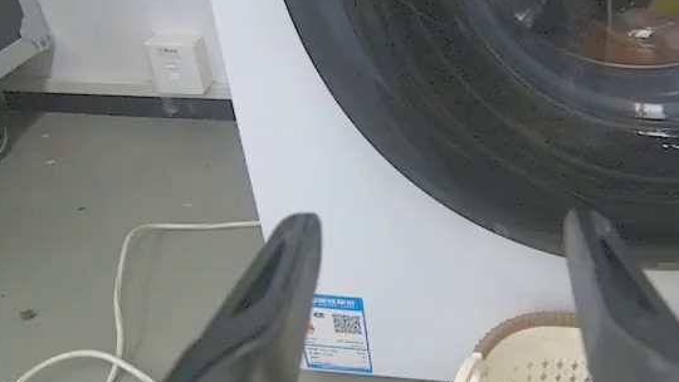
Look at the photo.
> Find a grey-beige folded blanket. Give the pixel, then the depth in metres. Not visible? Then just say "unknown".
unknown
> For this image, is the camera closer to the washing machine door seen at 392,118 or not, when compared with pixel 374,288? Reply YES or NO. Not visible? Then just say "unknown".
YES
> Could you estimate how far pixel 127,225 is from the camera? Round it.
approx. 0.98 meters
